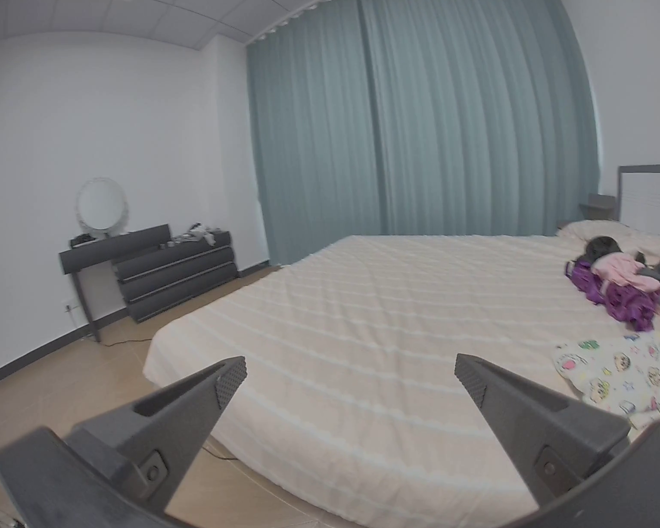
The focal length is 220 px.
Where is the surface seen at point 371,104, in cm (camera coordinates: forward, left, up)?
(158.9, -32.9, 133.3)

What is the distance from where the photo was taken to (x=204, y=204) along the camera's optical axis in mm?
2353

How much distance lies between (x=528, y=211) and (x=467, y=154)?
62.6 cm

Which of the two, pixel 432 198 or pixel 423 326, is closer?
pixel 423 326

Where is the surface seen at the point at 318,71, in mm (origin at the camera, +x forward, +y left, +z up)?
(1697, 150, 1826)

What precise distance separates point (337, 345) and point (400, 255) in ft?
2.356

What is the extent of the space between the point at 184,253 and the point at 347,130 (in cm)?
186.2

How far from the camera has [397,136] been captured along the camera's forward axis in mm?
1570

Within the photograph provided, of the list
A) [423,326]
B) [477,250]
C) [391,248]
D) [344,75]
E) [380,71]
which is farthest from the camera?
[344,75]

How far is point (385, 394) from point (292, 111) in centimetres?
244.6

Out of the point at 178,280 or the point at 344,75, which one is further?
the point at 178,280

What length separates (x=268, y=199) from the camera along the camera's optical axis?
8.060 feet

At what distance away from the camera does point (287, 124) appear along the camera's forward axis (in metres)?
2.040

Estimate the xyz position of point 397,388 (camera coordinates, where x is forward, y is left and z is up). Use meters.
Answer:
(0.352, -0.115, -0.219)

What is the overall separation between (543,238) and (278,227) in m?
2.396

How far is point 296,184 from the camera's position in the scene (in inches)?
86.35

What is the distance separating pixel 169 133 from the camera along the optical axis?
6.161ft

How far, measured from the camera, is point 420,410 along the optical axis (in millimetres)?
297

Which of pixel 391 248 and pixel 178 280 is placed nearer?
pixel 391 248

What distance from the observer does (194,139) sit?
2118 millimetres

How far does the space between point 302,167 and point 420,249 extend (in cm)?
151.5

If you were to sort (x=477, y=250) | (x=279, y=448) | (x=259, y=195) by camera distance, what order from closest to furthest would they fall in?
(x=279, y=448) < (x=477, y=250) < (x=259, y=195)

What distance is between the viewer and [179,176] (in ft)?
6.771
